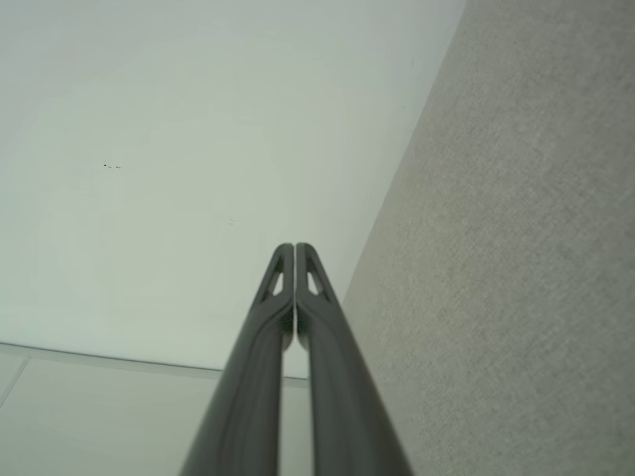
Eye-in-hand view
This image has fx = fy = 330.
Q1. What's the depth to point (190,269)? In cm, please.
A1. The camera is 79.7 centimeters from point (190,269).

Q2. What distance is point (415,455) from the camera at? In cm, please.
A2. About 26.9 centimeters from the camera.

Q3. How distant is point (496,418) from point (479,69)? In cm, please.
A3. I get 25.9 centimeters.

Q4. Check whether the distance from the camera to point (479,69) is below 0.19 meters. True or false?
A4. False

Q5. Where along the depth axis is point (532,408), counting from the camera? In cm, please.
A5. It's about 17.7 centimeters away.

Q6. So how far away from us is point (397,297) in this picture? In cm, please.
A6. Point (397,297) sits about 35.5 centimeters away.

